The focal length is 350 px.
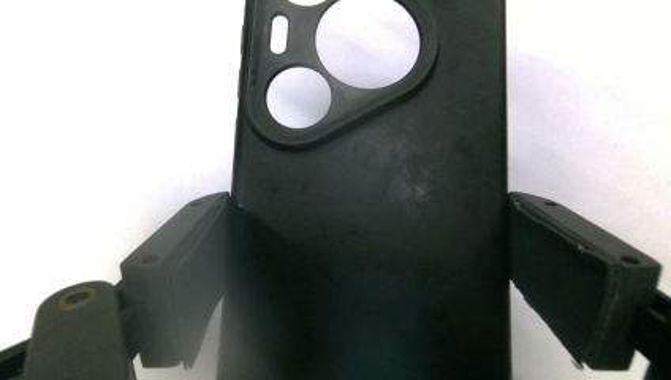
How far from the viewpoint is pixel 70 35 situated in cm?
18.9

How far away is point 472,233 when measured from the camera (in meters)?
0.081

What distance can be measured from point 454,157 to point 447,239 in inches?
0.77

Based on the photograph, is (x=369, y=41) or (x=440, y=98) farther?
(x=369, y=41)

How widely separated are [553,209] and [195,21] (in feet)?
0.635

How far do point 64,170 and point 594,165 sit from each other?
23.9 cm

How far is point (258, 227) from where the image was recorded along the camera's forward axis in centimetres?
8.1

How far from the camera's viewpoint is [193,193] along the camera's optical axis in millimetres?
152

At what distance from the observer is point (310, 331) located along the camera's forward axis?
81 millimetres

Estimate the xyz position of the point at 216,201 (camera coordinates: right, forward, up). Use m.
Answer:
(-0.029, 0.084, -0.003)

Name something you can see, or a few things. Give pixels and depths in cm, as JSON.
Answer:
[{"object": "case", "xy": [371, 198], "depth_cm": 8.1}]

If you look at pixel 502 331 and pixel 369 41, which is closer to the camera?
pixel 502 331

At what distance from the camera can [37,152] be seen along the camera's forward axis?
16.3 cm

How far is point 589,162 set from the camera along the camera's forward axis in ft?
0.484

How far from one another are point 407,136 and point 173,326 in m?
0.062

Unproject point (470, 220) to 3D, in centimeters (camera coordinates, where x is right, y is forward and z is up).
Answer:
(3.2, 8.1, -0.7)

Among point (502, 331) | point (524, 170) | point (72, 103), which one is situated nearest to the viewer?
point (502, 331)

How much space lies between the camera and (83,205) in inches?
6.03
